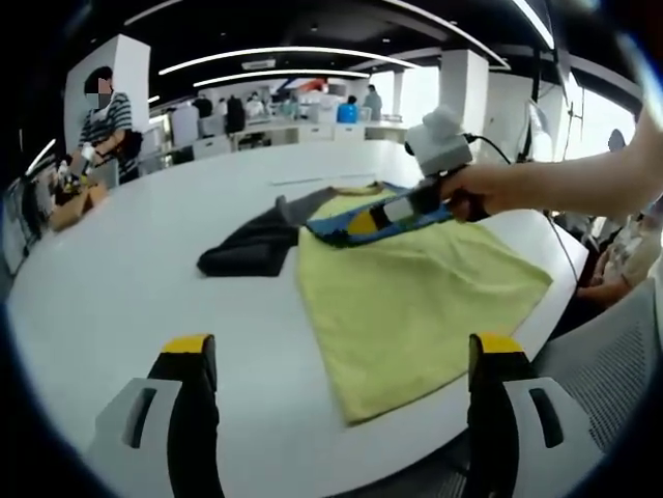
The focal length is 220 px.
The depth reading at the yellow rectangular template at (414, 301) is two hundred thirty-two millimetres.
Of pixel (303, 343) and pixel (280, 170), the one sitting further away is pixel (280, 170).
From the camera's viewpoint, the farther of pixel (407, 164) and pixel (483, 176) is pixel (407, 164).
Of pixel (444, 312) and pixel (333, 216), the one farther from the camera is pixel (333, 216).
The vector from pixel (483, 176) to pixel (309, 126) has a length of two thousand three hundred thirty-one millimetres.
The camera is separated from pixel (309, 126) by two thousand one hundred twenty millimetres.
